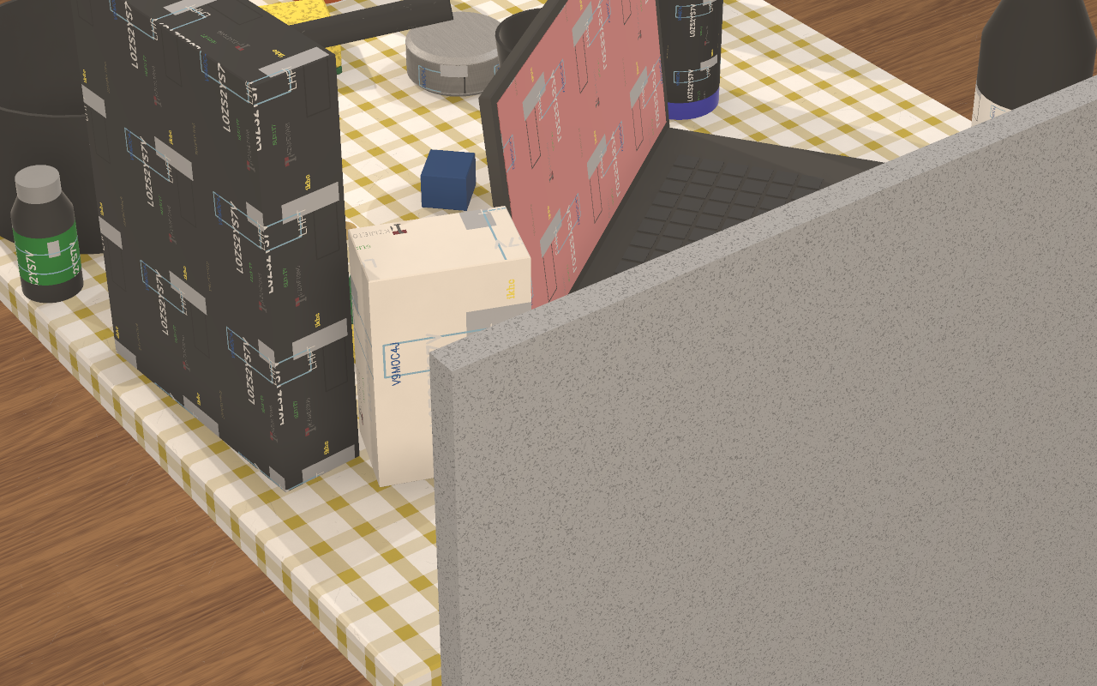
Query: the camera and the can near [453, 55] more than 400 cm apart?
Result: No
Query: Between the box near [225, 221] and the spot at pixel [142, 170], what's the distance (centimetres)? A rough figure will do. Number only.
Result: 9
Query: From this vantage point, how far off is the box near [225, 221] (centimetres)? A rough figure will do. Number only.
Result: 146
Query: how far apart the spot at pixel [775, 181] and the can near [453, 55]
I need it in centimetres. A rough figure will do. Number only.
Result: 29
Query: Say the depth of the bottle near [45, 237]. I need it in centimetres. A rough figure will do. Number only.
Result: 168
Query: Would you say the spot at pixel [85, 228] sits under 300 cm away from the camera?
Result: Yes
